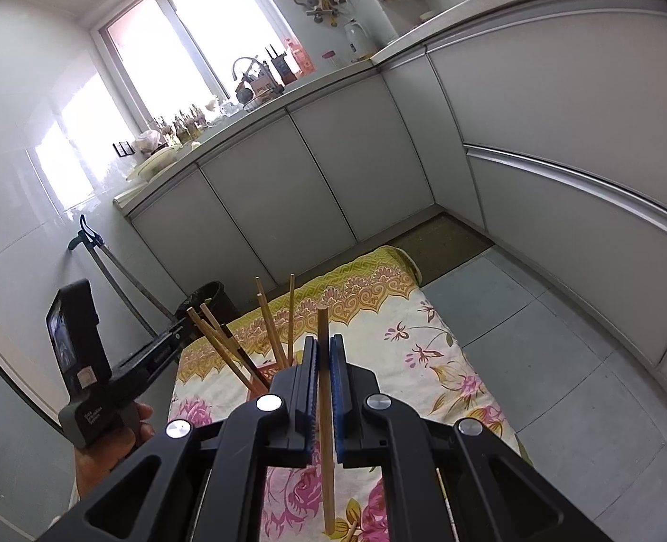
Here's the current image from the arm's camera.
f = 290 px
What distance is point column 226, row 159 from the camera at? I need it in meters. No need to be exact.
Maybe 1.01 m.
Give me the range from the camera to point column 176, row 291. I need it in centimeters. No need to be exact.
Its depth is about 117 cm.
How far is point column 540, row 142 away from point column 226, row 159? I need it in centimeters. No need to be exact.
I get 102 cm.
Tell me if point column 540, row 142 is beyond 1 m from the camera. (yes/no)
no
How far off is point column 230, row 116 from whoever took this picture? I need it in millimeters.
1423 mm.
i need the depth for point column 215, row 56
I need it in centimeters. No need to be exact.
131 cm from the camera.
